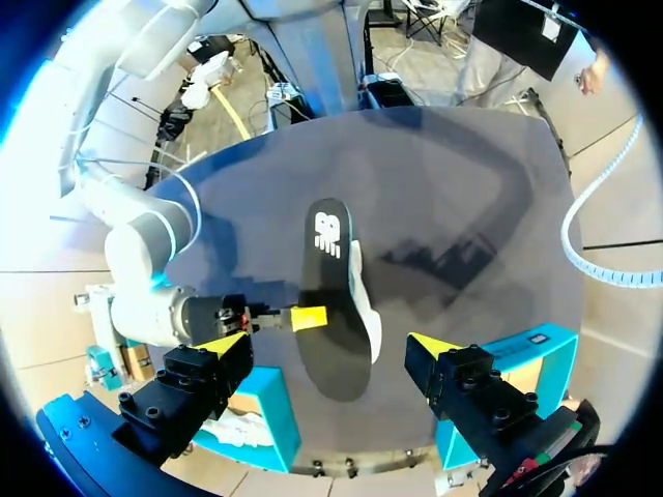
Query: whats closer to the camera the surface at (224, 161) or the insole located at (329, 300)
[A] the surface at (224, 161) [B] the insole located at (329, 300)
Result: B
